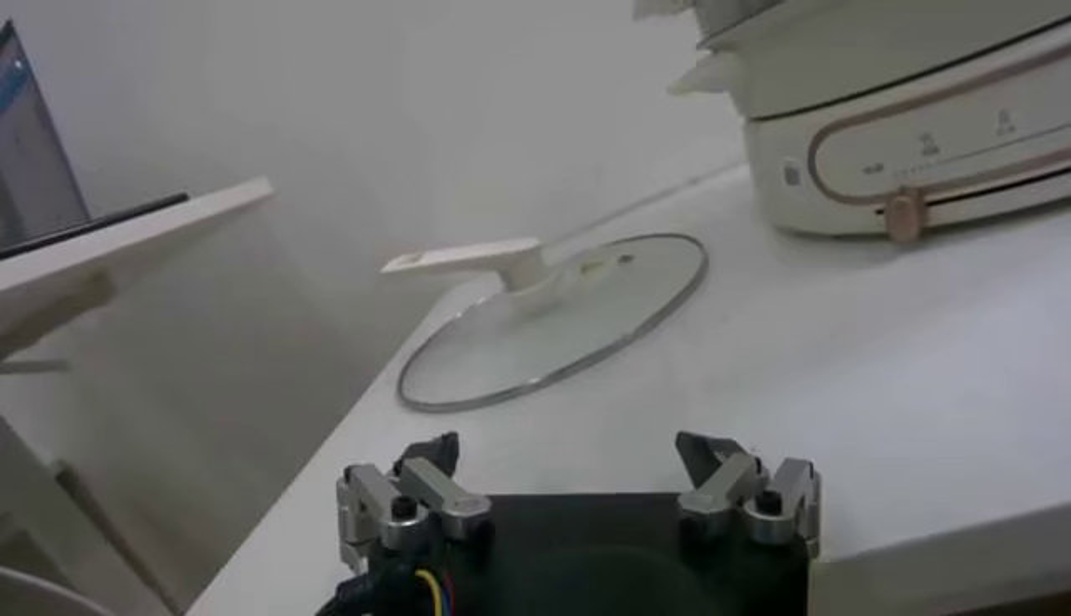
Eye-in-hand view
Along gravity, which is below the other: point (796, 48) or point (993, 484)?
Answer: point (993, 484)
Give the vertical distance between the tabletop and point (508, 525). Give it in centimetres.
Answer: 7.1
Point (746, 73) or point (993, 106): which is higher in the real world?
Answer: point (746, 73)
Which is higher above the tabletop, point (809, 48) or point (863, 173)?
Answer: point (809, 48)
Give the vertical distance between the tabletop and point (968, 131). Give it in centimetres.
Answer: 6.0
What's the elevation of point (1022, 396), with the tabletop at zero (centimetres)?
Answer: 0.0
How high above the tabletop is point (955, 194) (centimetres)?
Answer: 3.0
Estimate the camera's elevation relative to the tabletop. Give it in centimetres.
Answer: 15.0
